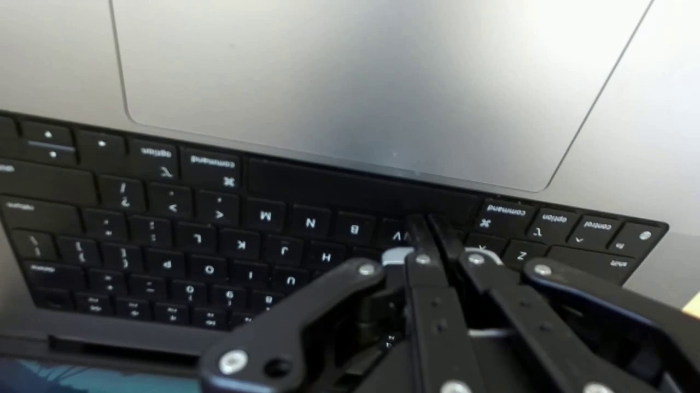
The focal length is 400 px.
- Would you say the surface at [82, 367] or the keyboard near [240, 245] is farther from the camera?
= surface at [82, 367]
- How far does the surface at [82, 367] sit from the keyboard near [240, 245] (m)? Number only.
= 0.116
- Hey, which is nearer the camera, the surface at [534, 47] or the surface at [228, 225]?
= surface at [534, 47]
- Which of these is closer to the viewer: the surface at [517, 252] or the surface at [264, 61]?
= surface at [264, 61]
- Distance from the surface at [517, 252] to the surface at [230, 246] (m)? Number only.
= 0.127
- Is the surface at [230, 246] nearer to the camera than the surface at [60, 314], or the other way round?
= surface at [230, 246]
